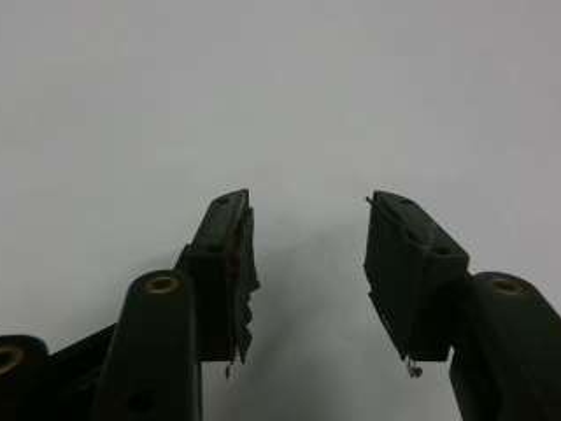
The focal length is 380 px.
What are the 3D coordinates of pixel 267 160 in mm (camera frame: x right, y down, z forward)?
(-6, -22, 171)

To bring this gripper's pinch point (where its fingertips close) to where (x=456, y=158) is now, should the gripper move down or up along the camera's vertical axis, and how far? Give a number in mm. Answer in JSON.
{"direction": "up", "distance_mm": 32}

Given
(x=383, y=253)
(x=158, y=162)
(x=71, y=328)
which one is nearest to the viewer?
(x=383, y=253)

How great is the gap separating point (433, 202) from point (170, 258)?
0.111 meters

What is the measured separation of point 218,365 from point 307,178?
0.277 feet

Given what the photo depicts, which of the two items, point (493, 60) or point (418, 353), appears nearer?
point (418, 353)

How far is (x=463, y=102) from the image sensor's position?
198 mm

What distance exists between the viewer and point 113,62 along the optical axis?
204 millimetres

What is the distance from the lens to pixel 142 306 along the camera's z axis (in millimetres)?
65

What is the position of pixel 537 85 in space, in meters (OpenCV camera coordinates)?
(0.141, -0.069, 0.209)

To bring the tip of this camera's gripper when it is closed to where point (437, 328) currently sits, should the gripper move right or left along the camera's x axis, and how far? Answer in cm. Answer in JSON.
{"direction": "right", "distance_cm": 2.4}

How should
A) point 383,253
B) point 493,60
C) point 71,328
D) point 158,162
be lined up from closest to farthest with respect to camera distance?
1. point 383,253
2. point 71,328
3. point 158,162
4. point 493,60

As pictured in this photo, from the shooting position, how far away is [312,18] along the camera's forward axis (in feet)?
0.767

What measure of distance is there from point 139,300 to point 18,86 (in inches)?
7.21

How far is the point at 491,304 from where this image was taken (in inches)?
2.56

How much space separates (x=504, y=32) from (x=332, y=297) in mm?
210

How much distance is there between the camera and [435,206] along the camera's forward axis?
16.2 cm

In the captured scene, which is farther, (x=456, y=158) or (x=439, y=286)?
(x=456, y=158)

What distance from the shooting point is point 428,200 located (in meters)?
0.163

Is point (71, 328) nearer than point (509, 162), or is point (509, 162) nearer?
point (71, 328)

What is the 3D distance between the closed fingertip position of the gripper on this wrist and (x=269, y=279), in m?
0.035

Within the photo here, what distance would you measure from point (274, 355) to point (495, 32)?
0.234 m

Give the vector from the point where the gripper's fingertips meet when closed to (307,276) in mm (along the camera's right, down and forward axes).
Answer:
(2, 17, 29)

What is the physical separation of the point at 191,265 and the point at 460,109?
17.5cm

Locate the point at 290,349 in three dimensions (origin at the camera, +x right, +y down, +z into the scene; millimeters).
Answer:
(3, 47, 127)

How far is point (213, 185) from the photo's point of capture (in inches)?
6.41

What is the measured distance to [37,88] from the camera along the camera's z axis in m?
0.191
